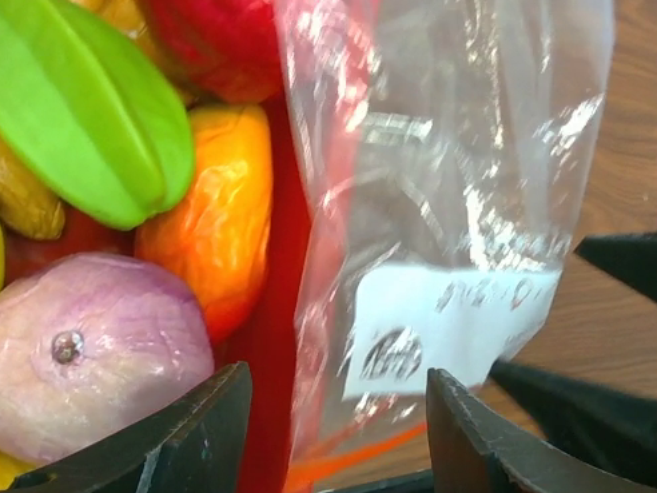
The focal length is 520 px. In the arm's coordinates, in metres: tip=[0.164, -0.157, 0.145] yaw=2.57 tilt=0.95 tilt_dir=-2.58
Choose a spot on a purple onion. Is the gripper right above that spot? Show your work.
Purple onion: at (91, 344)
Going straight down, the gripper lands at: (227, 346)
Offset right in the picture ~ -0.058 m
Offset up in the picture ~ 0.009 m
Picture right, in the arm's axes = (cos(yaw), sin(yaw)) = (cos(2.57), sin(2.57)) = (-0.841, 0.541)
Picture up, in the arm's axes = (-sin(yaw), cos(yaw)) = (-0.541, -0.841)
Move = offset right * picture right + offset up * picture up = -0.058 * (-0.841, 0.541) + 0.009 * (-0.541, -0.841) = (0.044, -0.039) m
New position = tip + move = (0.164, -0.157) + (0.044, -0.039) = (0.208, -0.196) m
Length of the move = sqrt(0.044**2 + (-0.039)**2) = 0.059 m
Lined up (within 0.02 m)? 0.059 >= 0.02, so no
